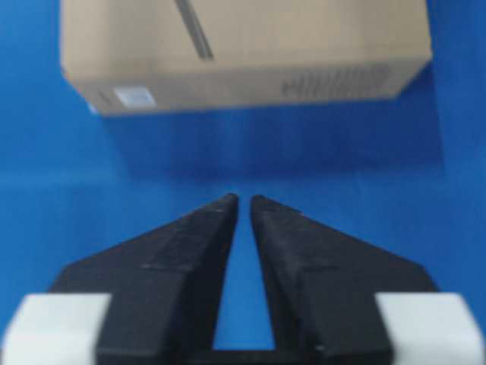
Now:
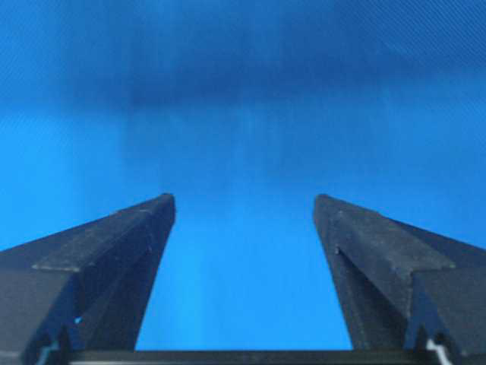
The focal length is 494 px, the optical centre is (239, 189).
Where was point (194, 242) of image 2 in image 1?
[242, 257]
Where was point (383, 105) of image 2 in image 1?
[357, 175]
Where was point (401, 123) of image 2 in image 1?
[369, 185]
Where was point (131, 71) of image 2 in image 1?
[211, 152]
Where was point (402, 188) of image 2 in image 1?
[373, 226]
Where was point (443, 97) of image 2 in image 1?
[393, 171]
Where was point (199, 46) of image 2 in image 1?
[249, 139]
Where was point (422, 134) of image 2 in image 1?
[382, 192]
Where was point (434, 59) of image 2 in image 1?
[386, 149]
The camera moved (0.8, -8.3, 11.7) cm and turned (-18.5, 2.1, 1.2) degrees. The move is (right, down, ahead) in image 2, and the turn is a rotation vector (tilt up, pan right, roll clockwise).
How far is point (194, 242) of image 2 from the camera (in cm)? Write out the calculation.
Same point in image 1: (242, 257)
Lens distortion: small
Corrected for the turn = (242, 257) rotated by (18.5, -2.1, -1.2) degrees = (223, 96)
Shift in y = 96 − 242 = -146 px
Pixels from centre = 96 − 189 = -93 px
Depth = (focal length × move down − pixels from centre × move ahead) ÷ shift = (494 × (-8.3) − (-93) × 11.7) ÷ (-146) = (-4100.2 − (-1088.1)) ÷ (-146) = -3012.1 ÷ (-146) = 20.6 cm
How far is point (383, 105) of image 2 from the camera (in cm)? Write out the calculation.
Same point in image 1: (357, 175)
Lens distortion: small
Corrected for the turn = (357, 175) rotated by (18.5, -2.1, -1.2) degrees = (343, 6)
Shift in y = 6 − 105 = -99 px
Pixels from centre = 6 − 189 = -183 px
Depth = (focal length × move down − pixels from centre × move ahead) ÷ shift = (494 × (-8.3) − (-183) × 11.7) ÷ (-99) = (-4100.2 − (-2141.1)) ÷ (-99) = -1959.1 ÷ (-99) = 19.8 cm
